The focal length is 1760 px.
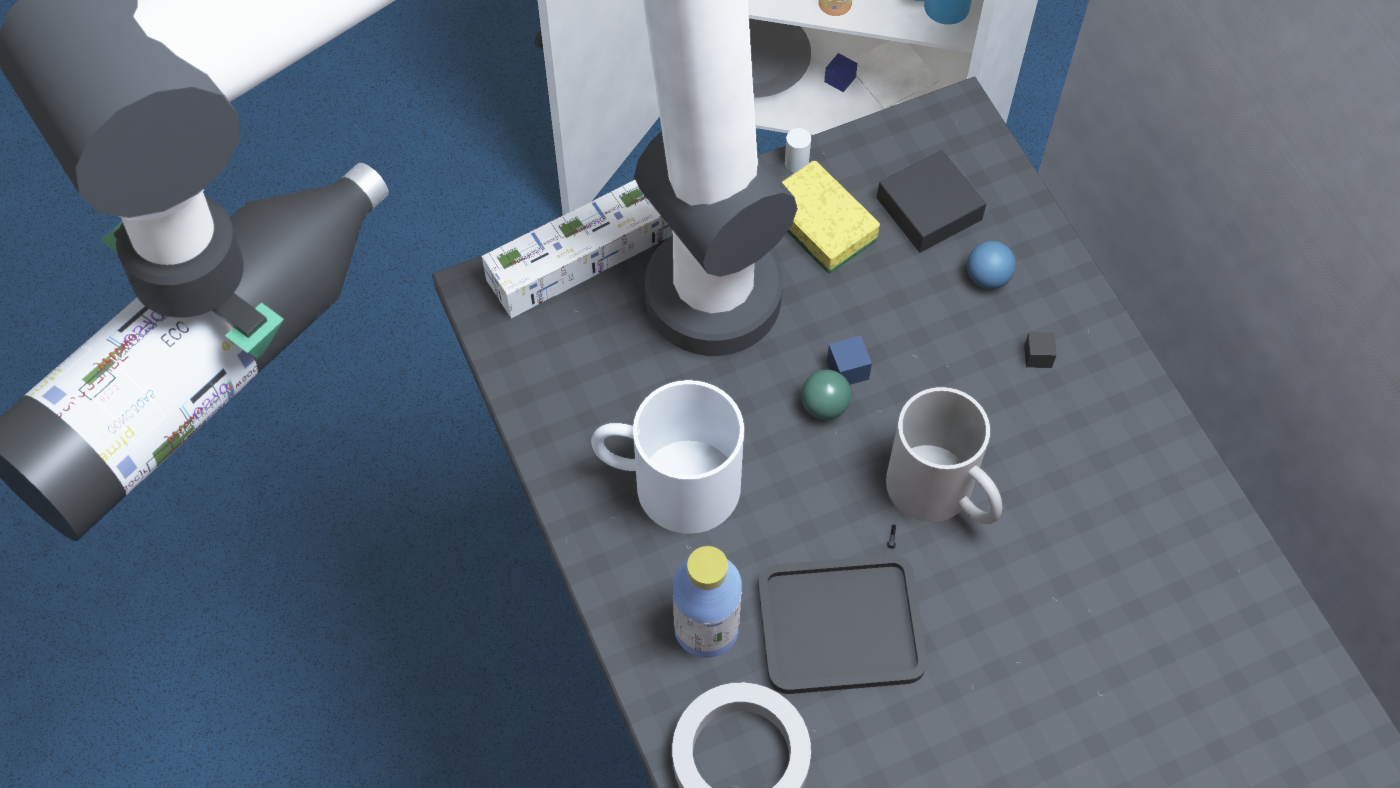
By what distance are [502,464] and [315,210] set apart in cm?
134.9

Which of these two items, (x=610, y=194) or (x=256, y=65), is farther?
(x=610, y=194)

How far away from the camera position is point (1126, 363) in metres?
1.540

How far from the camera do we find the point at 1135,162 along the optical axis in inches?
67.47

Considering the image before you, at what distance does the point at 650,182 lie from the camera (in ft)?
4.629

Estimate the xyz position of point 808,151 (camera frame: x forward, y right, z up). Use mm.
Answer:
(1613, 99, 222)

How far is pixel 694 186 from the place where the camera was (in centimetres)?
135.5

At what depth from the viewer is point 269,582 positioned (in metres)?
2.414

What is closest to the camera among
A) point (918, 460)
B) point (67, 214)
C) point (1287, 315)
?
point (918, 460)

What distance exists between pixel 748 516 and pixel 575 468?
15.3cm

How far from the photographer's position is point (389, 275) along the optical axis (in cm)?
264.7

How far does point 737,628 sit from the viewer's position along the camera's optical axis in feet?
4.595

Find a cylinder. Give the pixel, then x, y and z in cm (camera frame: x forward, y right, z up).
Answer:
(797, 149), at (160.2, 8.9, 22.3)

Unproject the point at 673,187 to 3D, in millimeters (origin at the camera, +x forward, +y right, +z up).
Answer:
(1388, -21, 163)

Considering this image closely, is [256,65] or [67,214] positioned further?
[67,214]

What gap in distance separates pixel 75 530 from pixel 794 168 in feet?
2.556

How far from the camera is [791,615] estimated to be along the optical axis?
4.678ft

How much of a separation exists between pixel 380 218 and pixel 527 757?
34.76 inches
